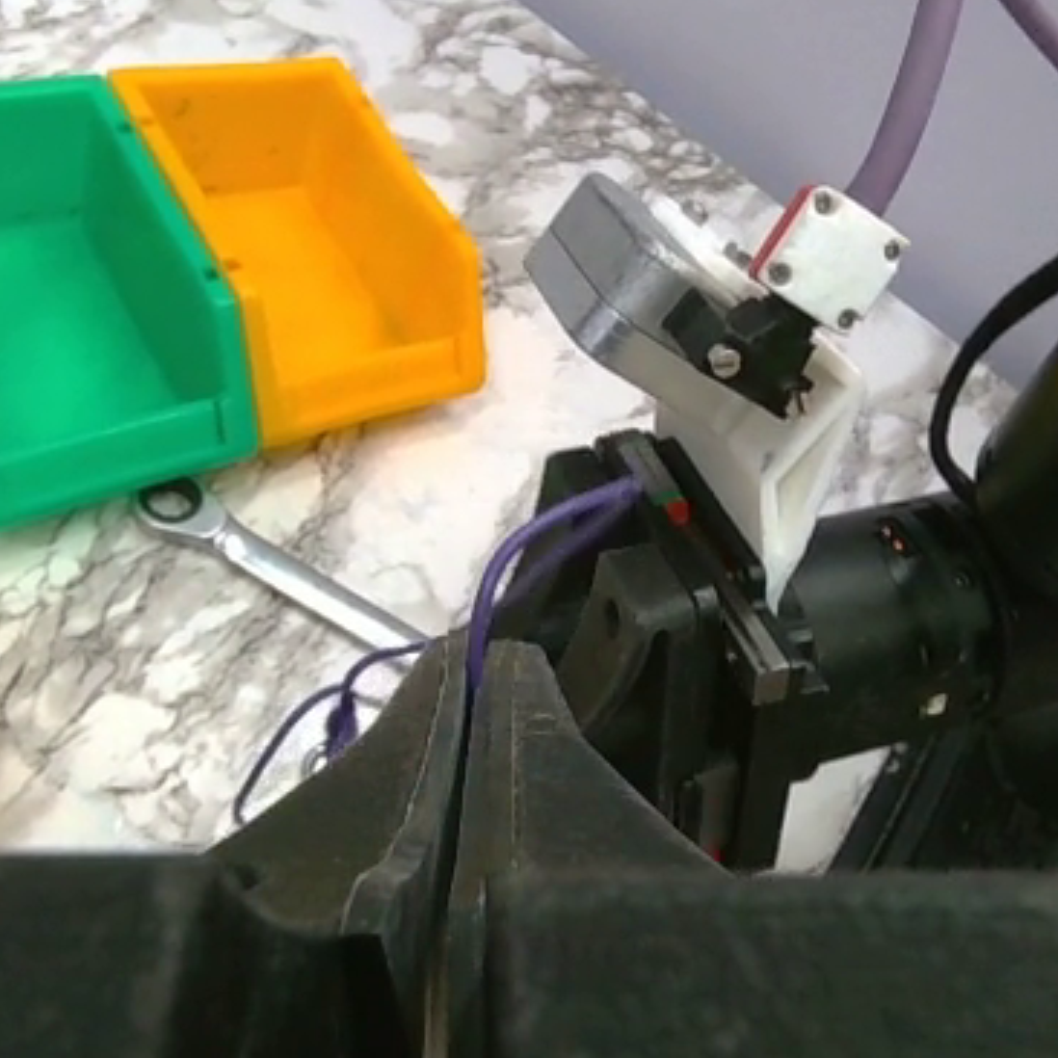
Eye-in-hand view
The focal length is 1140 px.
Operator: the depth at the orange bin at x=351, y=270, in inches? A rough figure will do. Number only.
Robot: 23
Operator: Need depth of the small wrench at x=171, y=507 from the camera. (in inches) A rough figure will do. Number only.
Robot: 19
Operator: Please tell me how long the orange bin at x=351, y=270 is. (in inches) A rough figure will do. Number only.
Robot: 7
